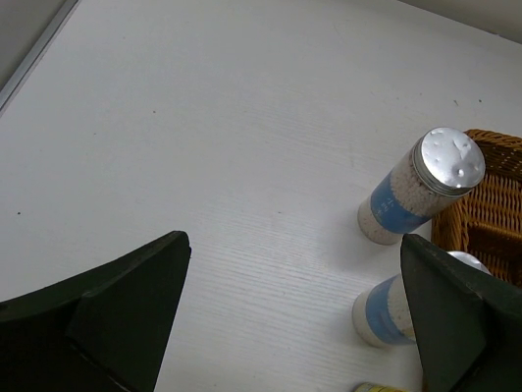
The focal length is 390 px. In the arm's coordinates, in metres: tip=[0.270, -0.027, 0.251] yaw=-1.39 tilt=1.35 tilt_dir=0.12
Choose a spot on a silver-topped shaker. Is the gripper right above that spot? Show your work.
Silver-topped shaker: at (422, 185)
Where the gripper would land: (238, 326)
Offset right in the picture: about 0.125 m
Offset up in the picture: about 0.093 m
Picture right, in the arm's axes = (cos(yaw), sin(yaw)) = (cos(-1.39), sin(-1.39)) = (0.180, -0.984)
Picture up, in the arm's axes = (-sin(yaw), cos(yaw)) = (0.984, 0.180)
Move = offset right * picture right + offset up * picture up = 0.125 * (0.180, -0.984) + 0.093 * (0.984, 0.180) = (0.114, -0.106) m
Target = tip + move = (0.270, -0.027) + (0.114, -0.106) = (0.384, -0.133) m
Distance to move = sqrt(0.114^2 + (-0.106)^2) = 0.156 m
Lined up (within 0.02 m)? 0.156 >= 0.02, so no
